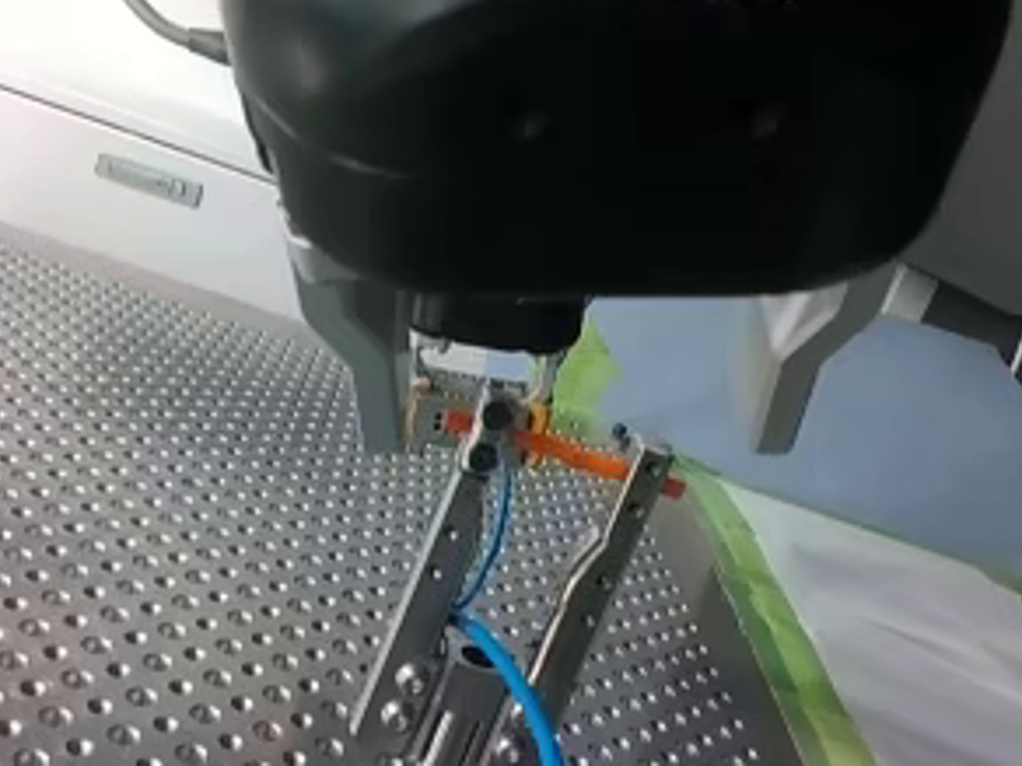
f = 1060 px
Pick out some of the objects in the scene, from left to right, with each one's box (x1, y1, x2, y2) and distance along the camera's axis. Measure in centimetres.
metal post: [350, 385, 522, 756]; 17.1 cm
metal post: [486, 441, 672, 766]; 16.8 cm
green tape: [679, 458, 875, 766]; 47.7 cm

